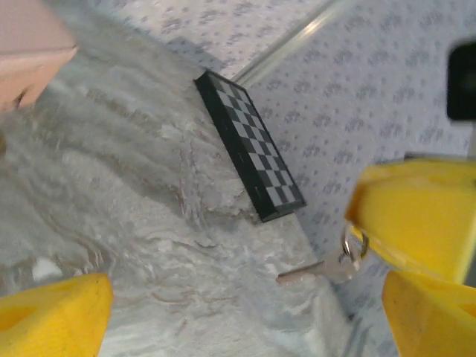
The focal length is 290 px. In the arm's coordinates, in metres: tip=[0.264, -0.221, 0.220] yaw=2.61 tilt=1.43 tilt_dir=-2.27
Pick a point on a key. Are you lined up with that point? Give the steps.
Key: pixel (321, 269)
Going straight down, the gripper lands: below the image
Offset right in the image ≈ 0.024 m
Offset up in the image ≈ 0.013 m
Image right, in the arm's axes = (cos(yaw), sin(yaw)) = (cos(2.61), sin(2.61)) = (-0.862, 0.507)
Image up, in the arm's axes = (-sin(yaw), cos(yaw)) = (-0.507, -0.862)
Move = offset right × image right + offset up × image up = 0.024 × (-0.862, 0.507) + 0.013 × (-0.507, -0.862) = (-0.027, 0.001) m
Target = tip + move = (0.264, -0.221) + (-0.027, 0.001) = (0.237, -0.220) m
Length of the move = √((-0.027)² + 0.001²) = 0.027 m
Lined up (within 0.02 m)? 0.027 ≥ 0.02, so no
